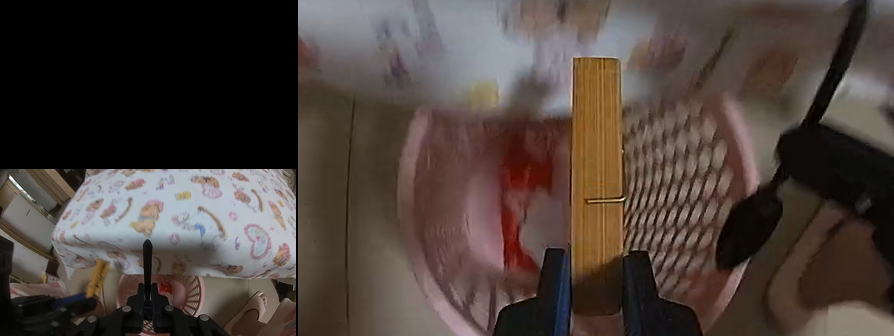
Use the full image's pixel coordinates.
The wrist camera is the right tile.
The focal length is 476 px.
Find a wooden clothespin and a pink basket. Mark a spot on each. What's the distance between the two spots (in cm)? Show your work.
Wooden clothespin: at (597, 182), depth ≈ 12.9 cm
Pink basket: at (694, 159), depth ≈ 38.0 cm
Difference in the image plane ≈ 8.3 cm
Depth difference = 38.0 − 12.9 = 25.1 cm
Total distance = √(difference in the image plane² + depth difference²) = √(8.3² + 25.1²) = 26.4 cm
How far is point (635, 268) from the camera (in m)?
0.111
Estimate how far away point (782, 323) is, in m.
0.530
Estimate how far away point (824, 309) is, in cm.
56.4
